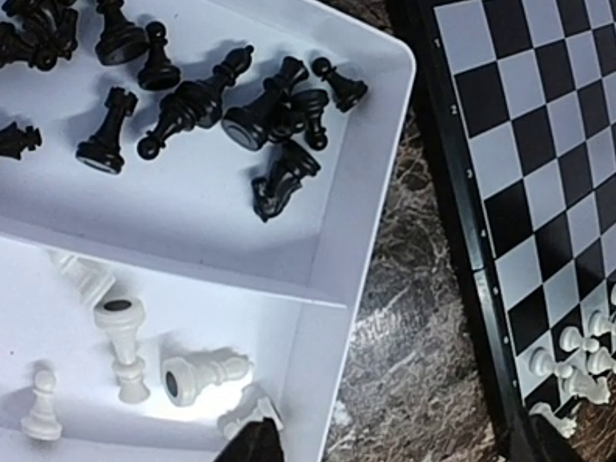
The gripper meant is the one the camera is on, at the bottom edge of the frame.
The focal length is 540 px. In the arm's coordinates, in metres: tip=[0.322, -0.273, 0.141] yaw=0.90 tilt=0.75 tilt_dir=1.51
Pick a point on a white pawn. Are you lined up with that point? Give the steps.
White pawn: at (39, 423)
Where the gripper would land, going straight down: (199, 301)
Offset right in the image ~ -0.070 m
Offset up in the image ~ -0.036 m
Image right, in the arm's axes = (cos(yaw), sin(yaw)) = (cos(0.90), sin(0.90)) = (0.622, 0.783)
Image up, in the arm's axes = (-sin(yaw), cos(yaw)) = (-0.783, 0.622)
Move = offset right * image right + offset up * image up = -0.070 * (0.622, 0.783) + (-0.036) * (-0.783, 0.622) = (-0.015, -0.077) m
Goal = tip + move = (0.322, -0.273) + (-0.015, -0.077) = (0.307, -0.350) m
Distance to move = sqrt((-0.015)**2 + (-0.077)**2) = 0.078 m
Lined up (within 0.02 m)? 0.078 >= 0.02, so no
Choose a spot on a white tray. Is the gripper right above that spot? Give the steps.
White tray: at (221, 279)
Where the gripper would land, going straight down: (199, 301)
Offset right in the image ~ 0.003 m
Offset up in the image ~ 0.012 m
Image right, in the arm's axes = (cos(yaw), sin(yaw)) = (cos(0.90), sin(0.90)) = (0.622, 0.783)
Image up, in the arm's axes = (-sin(yaw), cos(yaw)) = (-0.783, 0.622)
Move = offset right * image right + offset up * image up = 0.003 * (0.622, 0.783) + 0.012 * (-0.783, 0.622) = (-0.008, 0.010) m
Goal = tip + move = (0.322, -0.273) + (-0.008, 0.010) = (0.314, -0.263) m
Distance to move = sqrt((-0.008)**2 + 0.010**2) = 0.013 m
Lined up (within 0.02 m)? 0.013 < 0.02, so yes
